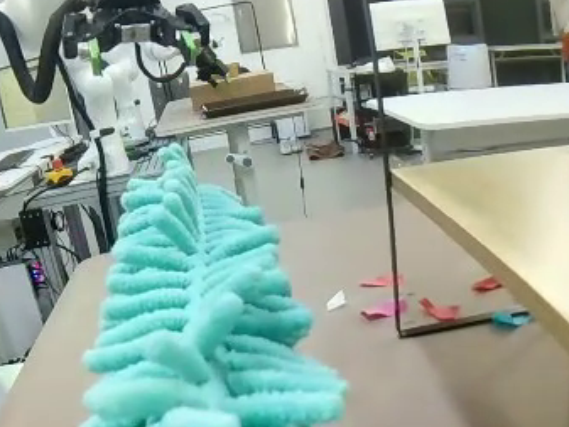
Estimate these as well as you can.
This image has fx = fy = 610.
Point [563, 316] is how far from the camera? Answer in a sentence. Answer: Looking through the camera, point [563, 316] is about 9.7 in away.
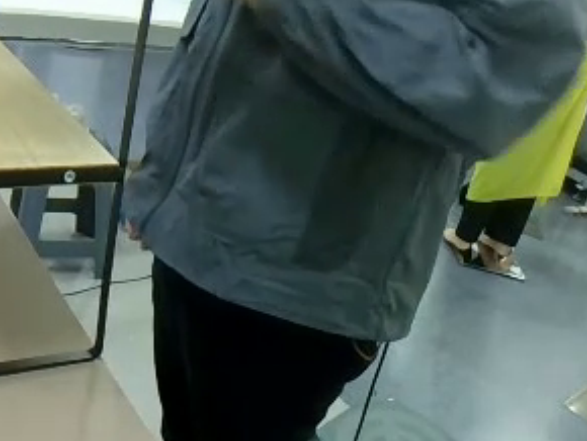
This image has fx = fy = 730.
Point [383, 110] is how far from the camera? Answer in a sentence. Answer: Looking through the camera, point [383, 110] is about 22.2 in away.
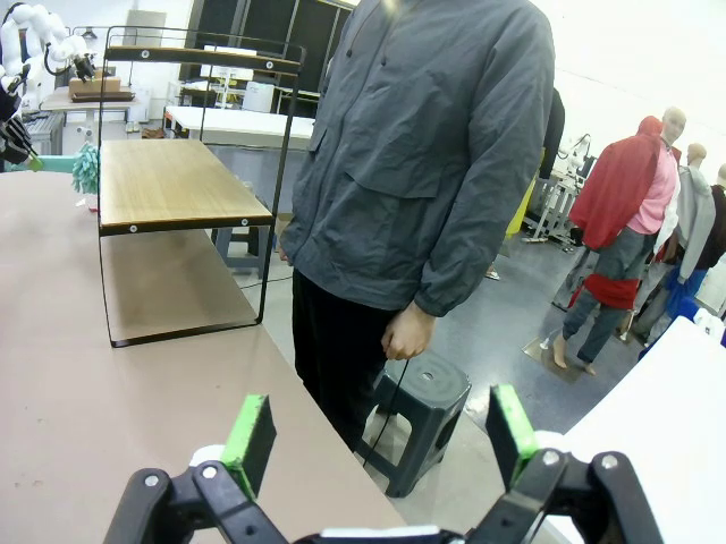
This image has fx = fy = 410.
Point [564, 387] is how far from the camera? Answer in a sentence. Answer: Looking through the camera, point [564, 387] is about 81.7 in away.
